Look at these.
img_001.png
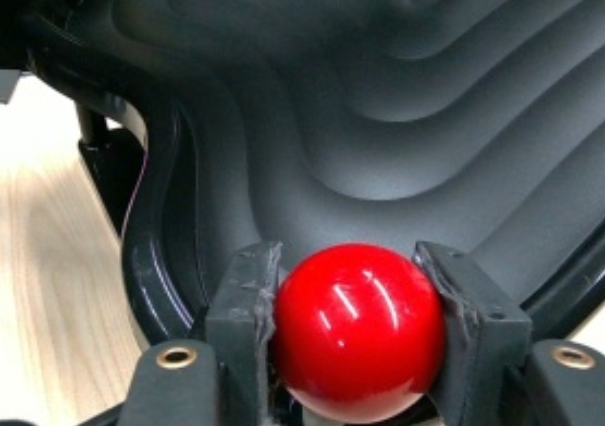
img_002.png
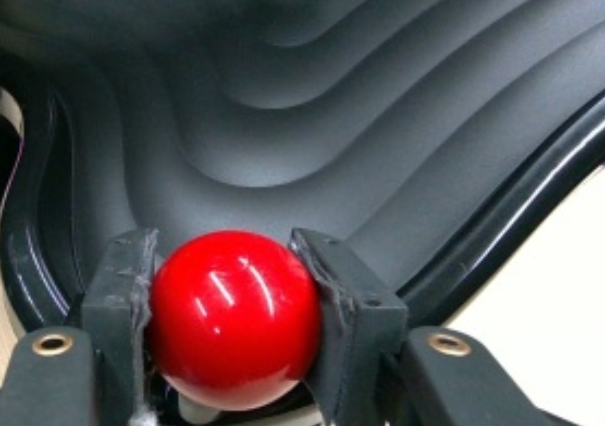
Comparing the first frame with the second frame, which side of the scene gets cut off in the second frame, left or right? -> left
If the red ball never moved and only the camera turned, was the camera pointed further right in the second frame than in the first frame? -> yes
